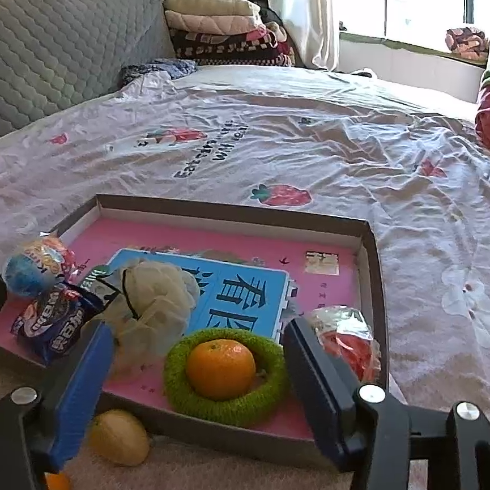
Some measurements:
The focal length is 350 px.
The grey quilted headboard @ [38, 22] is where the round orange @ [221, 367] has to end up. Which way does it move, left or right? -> Left.
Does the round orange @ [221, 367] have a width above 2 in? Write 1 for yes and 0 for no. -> 0
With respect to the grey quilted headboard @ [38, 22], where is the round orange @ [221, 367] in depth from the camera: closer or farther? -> Closer.
